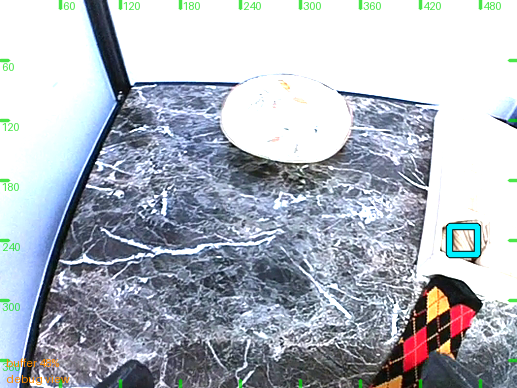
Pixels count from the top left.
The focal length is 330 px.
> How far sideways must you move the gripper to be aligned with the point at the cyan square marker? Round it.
Right 23 centimeters.
